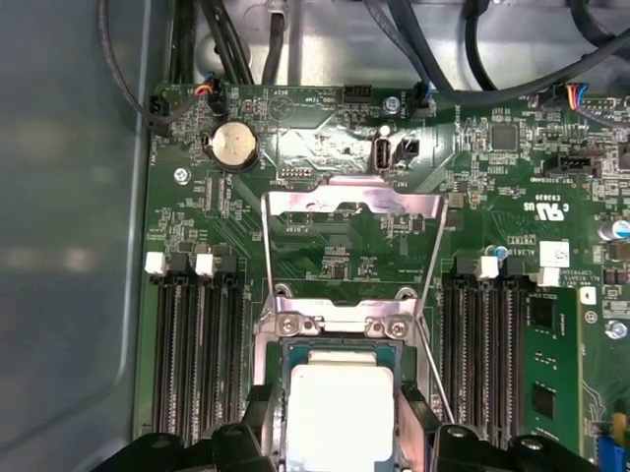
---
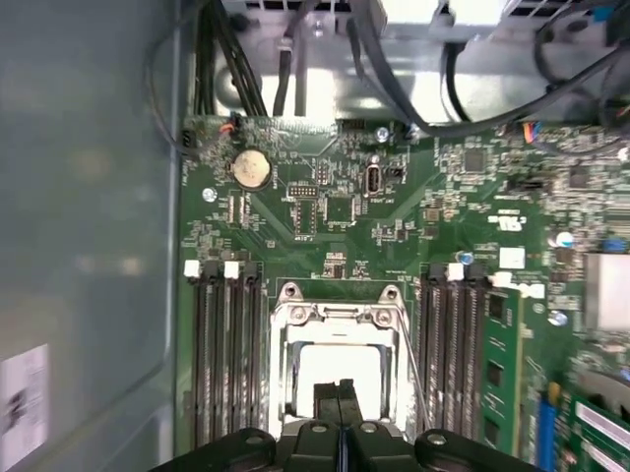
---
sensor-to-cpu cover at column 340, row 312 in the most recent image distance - 21.0 centimetres
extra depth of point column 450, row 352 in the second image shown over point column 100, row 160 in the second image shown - 7.2 centimetres
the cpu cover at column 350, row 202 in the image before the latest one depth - 17.2 centimetres
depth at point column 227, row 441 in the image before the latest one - 9.8 centimetres
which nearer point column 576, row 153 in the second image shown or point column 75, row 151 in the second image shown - point column 75, row 151 in the second image shown
